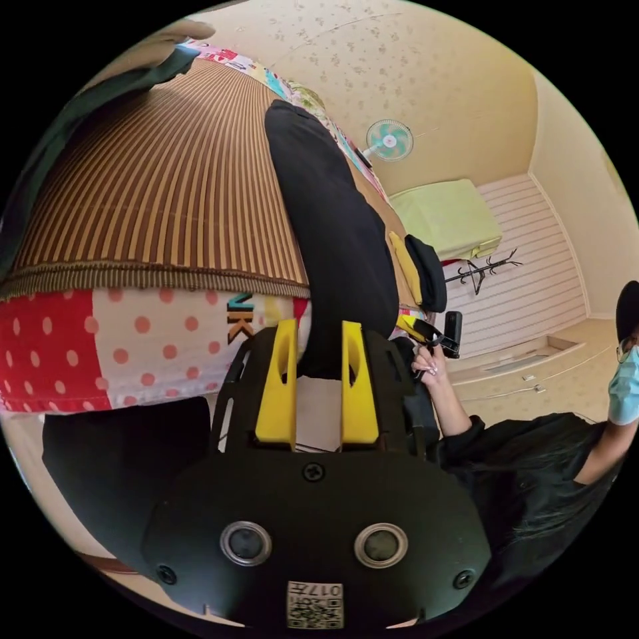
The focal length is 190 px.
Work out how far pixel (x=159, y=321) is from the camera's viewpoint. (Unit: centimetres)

7.7 cm

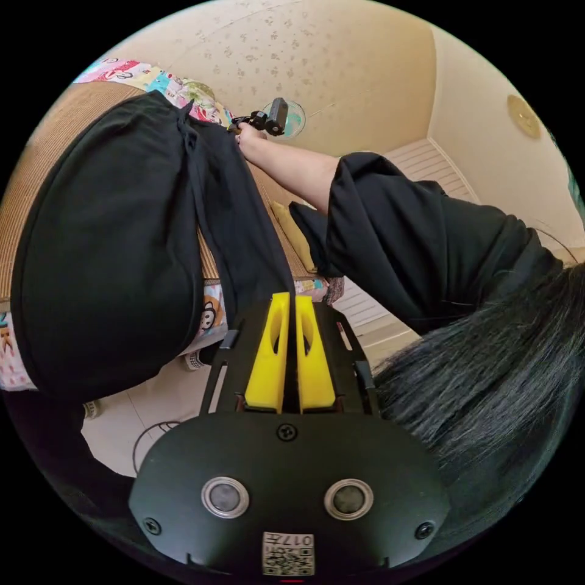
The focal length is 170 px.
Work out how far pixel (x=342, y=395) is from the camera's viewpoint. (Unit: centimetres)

6.3 cm

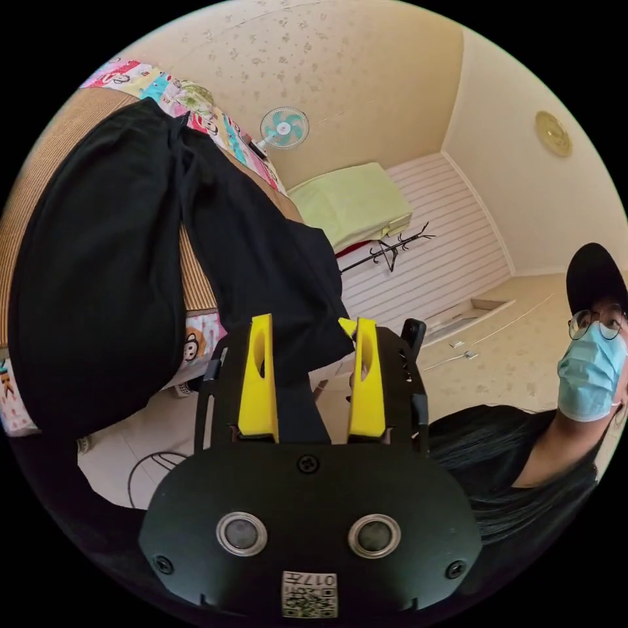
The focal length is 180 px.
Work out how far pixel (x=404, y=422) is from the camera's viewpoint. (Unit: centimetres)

6.1 cm

